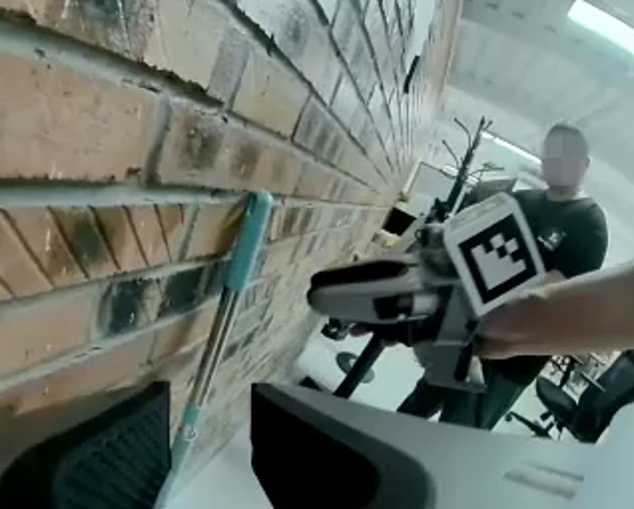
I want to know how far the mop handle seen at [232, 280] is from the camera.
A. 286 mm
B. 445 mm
A.

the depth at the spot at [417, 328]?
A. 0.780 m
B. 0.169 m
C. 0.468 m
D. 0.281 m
D.

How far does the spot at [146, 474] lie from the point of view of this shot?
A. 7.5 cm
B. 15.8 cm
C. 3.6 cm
A.

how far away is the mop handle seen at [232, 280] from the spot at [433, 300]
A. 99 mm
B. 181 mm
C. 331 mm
B.

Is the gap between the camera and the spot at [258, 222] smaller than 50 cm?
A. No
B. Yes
B.

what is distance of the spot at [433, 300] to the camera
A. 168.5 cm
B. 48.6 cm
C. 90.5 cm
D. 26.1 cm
D.

